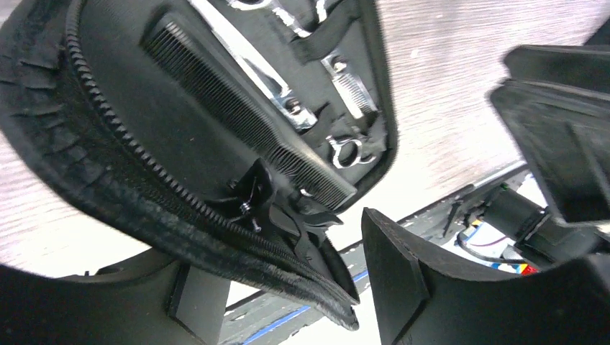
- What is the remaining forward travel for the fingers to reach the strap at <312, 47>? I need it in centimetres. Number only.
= 7.8
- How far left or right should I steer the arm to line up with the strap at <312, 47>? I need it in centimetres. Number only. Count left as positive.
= -0.8
